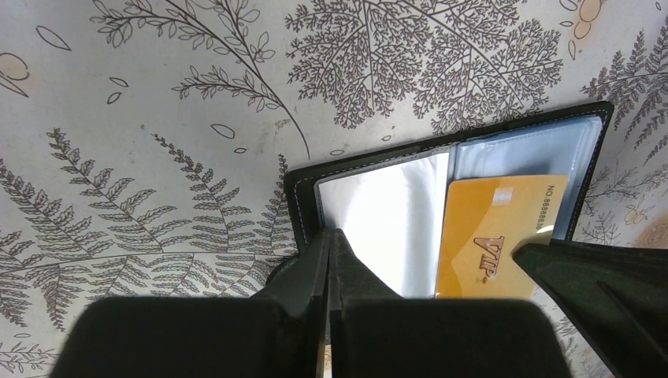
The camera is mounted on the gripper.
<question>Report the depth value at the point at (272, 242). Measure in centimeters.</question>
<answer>Estimated at 14.8 centimeters.</answer>
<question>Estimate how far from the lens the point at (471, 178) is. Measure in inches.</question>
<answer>Roughly 6.1 inches.</answer>
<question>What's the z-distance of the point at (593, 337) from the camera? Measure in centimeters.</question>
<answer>That's 16.0 centimeters.</answer>
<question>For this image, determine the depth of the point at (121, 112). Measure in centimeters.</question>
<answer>10.7 centimeters or so.</answer>
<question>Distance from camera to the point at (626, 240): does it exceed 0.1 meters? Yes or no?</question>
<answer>Yes</answer>
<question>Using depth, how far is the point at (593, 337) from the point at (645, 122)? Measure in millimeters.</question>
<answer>My estimate is 116 millimeters.</answer>
